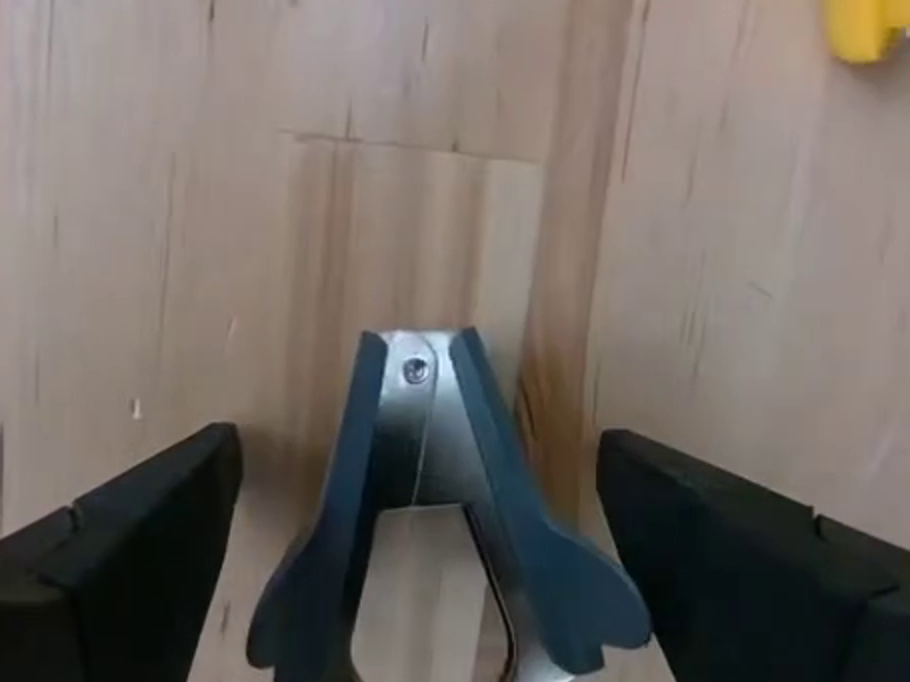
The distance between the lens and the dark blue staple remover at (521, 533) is 8.5 cm.
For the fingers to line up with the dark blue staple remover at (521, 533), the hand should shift 1.1 cm right.
